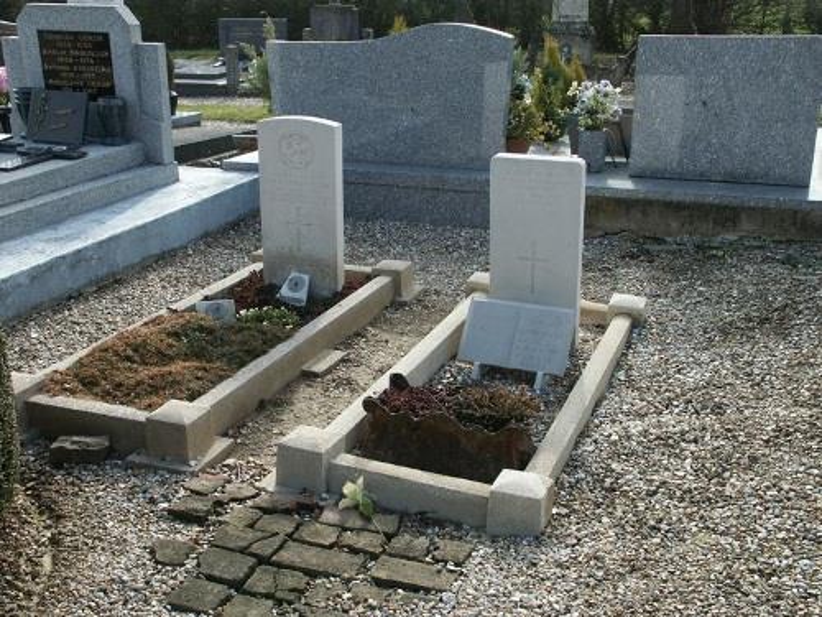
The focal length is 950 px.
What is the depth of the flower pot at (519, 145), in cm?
981.2
